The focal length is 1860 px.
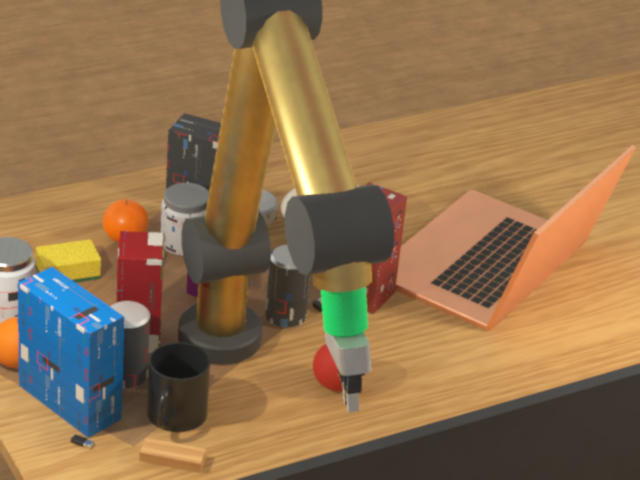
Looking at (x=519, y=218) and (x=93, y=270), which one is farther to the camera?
(x=519, y=218)

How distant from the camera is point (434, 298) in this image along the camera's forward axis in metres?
3.044

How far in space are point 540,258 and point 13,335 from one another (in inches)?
33.36

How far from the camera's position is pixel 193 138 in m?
3.136

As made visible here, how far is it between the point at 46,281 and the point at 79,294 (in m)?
0.057

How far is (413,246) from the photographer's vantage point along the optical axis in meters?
3.167

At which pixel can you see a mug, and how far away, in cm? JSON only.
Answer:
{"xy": [178, 387], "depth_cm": 268.1}

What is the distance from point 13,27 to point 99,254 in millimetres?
2064

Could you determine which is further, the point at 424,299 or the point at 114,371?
the point at 424,299

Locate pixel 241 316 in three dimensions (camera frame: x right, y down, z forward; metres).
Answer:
(-0.121, 0.118, 2.869)

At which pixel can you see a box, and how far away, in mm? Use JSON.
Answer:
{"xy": [142, 275], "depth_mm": 2795}

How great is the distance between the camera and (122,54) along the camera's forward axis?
4.936m

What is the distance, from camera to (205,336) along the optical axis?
286.9 cm

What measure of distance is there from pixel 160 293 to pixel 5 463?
887 mm

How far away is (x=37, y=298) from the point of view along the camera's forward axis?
2.659 m

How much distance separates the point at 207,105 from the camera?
4747 mm

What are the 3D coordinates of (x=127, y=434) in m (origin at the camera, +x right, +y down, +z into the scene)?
(-0.282, 0.284, 2.714)

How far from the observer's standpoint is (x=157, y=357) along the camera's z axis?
8.984 ft
